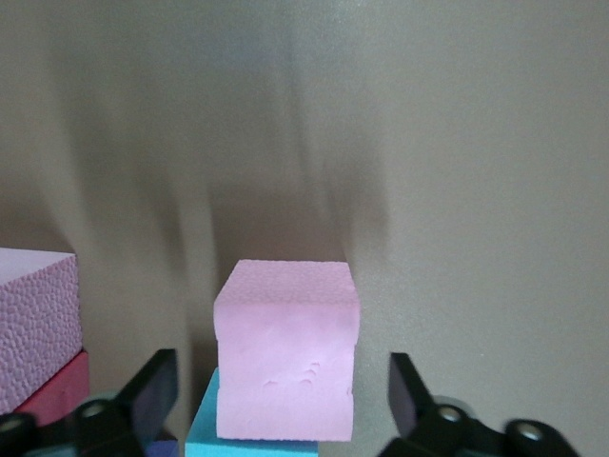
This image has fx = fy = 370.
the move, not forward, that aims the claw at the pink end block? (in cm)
right: 0.2 cm; up: 1.3 cm
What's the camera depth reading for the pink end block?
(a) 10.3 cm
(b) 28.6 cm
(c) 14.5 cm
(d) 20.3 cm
(c)
